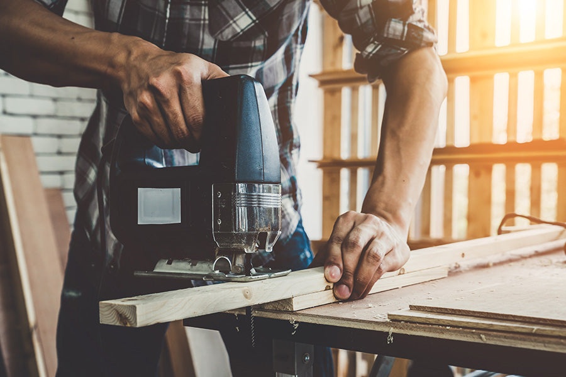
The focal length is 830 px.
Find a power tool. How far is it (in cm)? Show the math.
Position in the image: (203, 191)
Edge pixels: (152, 274), (263, 92)
Span in the image = sqrt((263 - 152)**2 + (274 - 92)**2) = 213 px
Real span ~ 22.0 cm
Distance = focal length * real span / span in the image = 830 * 22.0 / 213 = 85.7 cm
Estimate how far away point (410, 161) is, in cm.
107.3
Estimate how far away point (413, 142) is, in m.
1.082
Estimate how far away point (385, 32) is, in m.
1.119
